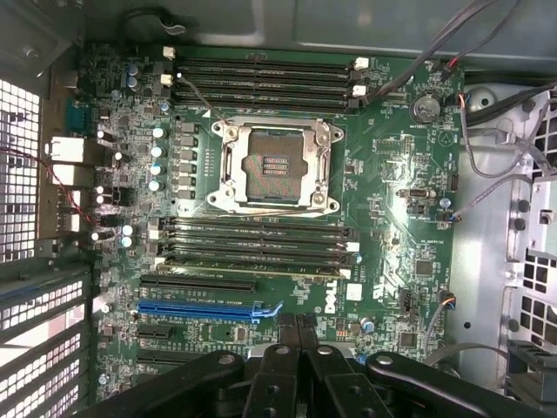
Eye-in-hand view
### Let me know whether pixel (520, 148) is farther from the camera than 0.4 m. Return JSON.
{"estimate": false}

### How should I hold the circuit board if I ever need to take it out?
Gently by its edges

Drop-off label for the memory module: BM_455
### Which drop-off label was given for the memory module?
BM_455

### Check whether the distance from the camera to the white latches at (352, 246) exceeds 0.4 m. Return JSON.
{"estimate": false}

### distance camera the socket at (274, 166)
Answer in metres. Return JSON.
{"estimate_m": 0.267}

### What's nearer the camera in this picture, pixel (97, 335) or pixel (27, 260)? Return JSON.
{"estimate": "pixel (27, 260)"}

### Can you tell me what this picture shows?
It shows a green Dell motherboard with memory slots and a square metal-framed CPU socket, with a black robotic gripper at the bottom edge.

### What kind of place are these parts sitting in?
They are inside an open metal computer case.

